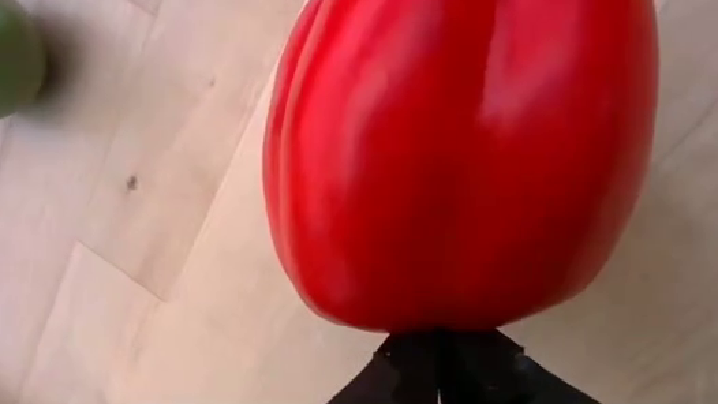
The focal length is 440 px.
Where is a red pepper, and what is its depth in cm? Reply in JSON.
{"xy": [462, 128], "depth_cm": 7.3}
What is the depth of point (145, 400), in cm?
18.6
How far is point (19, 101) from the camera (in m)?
0.155
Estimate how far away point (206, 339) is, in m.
0.172
